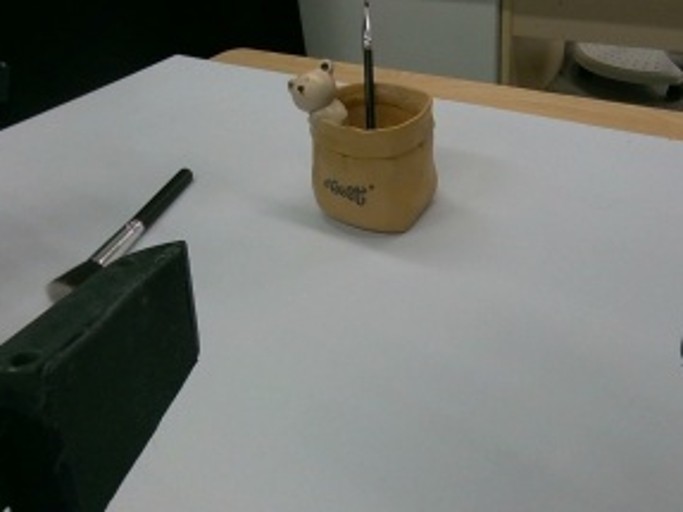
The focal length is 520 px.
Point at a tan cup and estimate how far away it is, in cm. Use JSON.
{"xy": [372, 163], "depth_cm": 30.7}
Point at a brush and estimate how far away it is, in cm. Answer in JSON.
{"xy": [124, 239], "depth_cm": 35.1}
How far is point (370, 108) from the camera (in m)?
0.342
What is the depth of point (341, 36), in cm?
179.2
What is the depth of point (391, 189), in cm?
31.7
